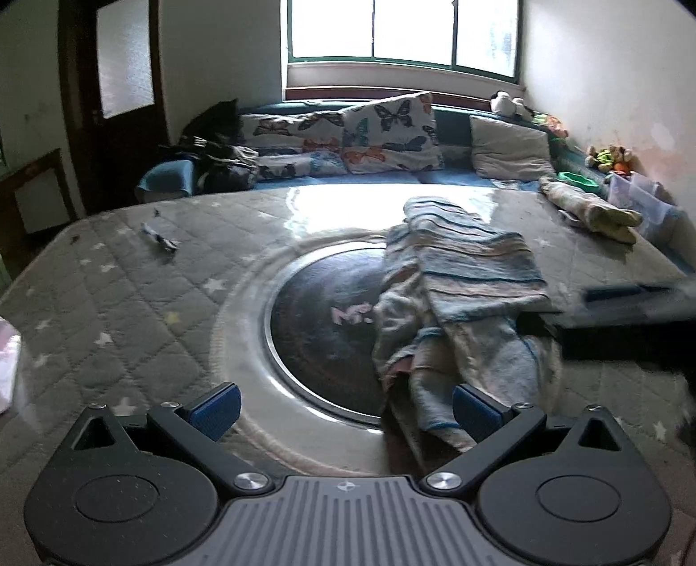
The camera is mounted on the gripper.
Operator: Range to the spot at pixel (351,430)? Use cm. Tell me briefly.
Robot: The distance between the lens and the spot at pixel (351,430) is 20.4 cm.
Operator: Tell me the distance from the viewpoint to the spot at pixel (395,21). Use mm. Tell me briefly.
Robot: The depth of the spot at pixel (395,21) is 2147 mm.
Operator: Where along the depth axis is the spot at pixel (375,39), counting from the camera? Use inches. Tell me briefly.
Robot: Measured from the camera, the spot at pixel (375,39) is 88.4 in away.
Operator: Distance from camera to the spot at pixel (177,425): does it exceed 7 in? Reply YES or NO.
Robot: NO
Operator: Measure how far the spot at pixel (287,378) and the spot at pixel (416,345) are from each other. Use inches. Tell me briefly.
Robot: Between the spot at pixel (287,378) and the spot at pixel (416,345), the distance is 3.9 in.
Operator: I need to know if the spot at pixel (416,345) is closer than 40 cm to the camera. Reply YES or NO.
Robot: YES
